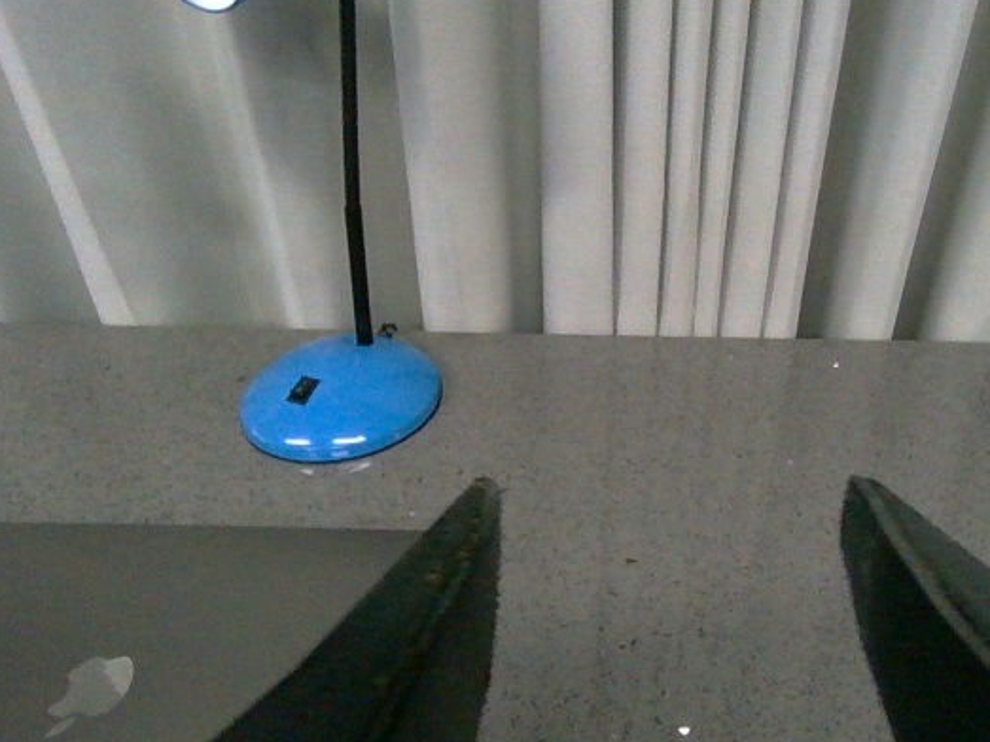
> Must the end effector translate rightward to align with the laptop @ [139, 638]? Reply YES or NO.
NO.
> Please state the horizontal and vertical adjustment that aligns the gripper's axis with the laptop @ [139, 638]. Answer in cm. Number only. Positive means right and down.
[-24, 25]
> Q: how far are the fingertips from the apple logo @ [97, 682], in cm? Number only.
38
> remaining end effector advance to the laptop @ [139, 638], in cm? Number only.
17
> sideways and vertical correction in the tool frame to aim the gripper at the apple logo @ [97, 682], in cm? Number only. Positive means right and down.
[-24, 25]
